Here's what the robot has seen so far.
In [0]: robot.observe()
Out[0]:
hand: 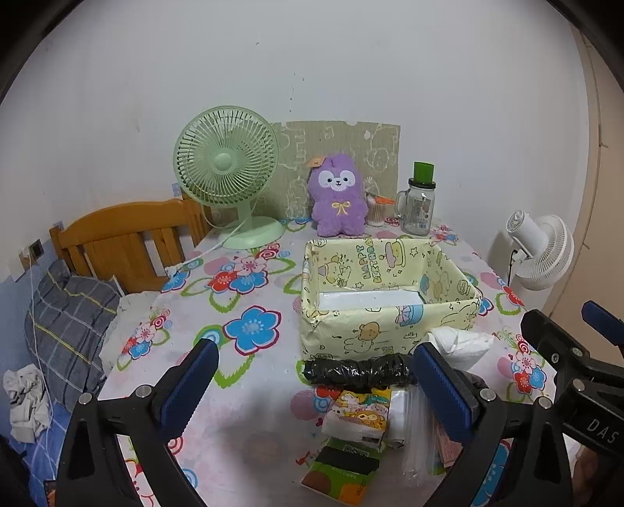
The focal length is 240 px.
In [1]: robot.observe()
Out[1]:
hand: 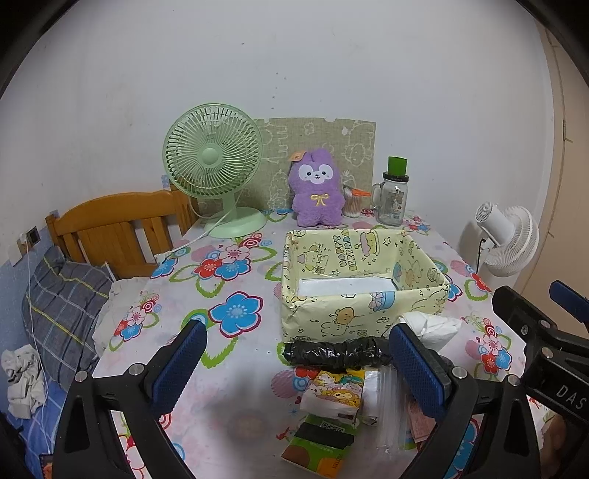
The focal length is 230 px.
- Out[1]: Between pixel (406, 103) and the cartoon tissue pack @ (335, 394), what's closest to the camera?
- the cartoon tissue pack @ (335, 394)
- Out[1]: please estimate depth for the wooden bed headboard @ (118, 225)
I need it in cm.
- around 66.7 centimetres
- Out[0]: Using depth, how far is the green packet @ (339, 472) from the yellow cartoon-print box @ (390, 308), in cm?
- around 15.5 centimetres
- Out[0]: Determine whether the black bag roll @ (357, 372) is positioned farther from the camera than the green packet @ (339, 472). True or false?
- true
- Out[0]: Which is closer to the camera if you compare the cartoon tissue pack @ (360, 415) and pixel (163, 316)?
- the cartoon tissue pack @ (360, 415)
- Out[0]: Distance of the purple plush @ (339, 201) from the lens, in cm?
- around 55.1 centimetres
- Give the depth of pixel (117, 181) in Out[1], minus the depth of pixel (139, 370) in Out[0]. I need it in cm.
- 35.7 centimetres
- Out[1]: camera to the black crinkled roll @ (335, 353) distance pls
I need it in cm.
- around 21.8 centimetres
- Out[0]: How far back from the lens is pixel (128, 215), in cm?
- around 62.2 centimetres
